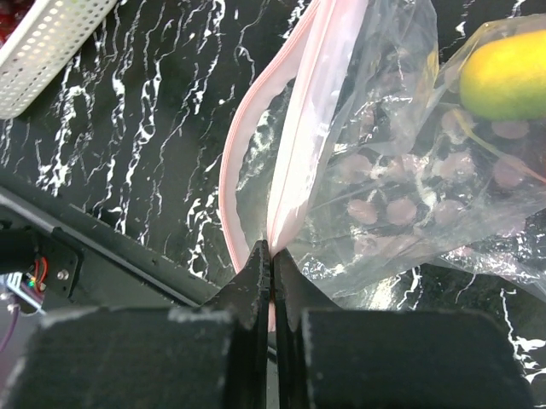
### So which is further, pixel (414, 264) or pixel (304, 151)? Reply in plain English.
Between pixel (304, 151) and pixel (414, 264), the one that lies farther from the camera is pixel (414, 264).

### Looking at this photo, what's the depth of pixel (332, 47)? A rough figure will do. Reply in plain English.
The range from the camera to pixel (332, 47) is 11 centimeters.

### Relative to the camera, is pixel (23, 190) nearer than pixel (275, 259)? Yes or no?
no

### Looking at this photo, is pixel (224, 336) or pixel (74, 257) farther from where the picture was taken? Reply in plain English.
Between pixel (224, 336) and pixel (74, 257), the greater distance from the camera belongs to pixel (74, 257).

### How far do you reckon pixel (74, 257) is from pixel (23, 190)? A rough figure will do. Reply in plain English.
Measured in 3D, the distance from pixel (74, 257) to pixel (23, 190) is 16 centimeters.

